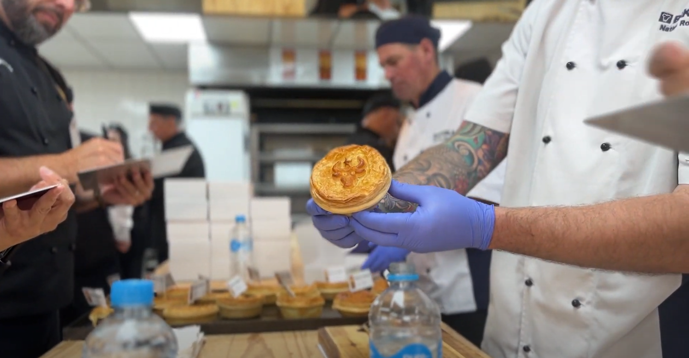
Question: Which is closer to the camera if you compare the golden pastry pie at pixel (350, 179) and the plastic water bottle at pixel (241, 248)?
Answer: The golden pastry pie is nearer the lens.

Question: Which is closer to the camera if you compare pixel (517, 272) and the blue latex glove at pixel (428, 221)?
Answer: The blue latex glove at pixel (428, 221) is nearer the lens.

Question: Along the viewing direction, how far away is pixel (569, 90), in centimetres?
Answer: Its depth is about 122.2cm.

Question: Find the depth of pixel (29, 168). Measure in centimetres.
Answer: Close to 136.1cm.

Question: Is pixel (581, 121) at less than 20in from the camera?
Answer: No

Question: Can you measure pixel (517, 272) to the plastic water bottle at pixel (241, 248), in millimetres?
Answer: That's roughly 897mm.

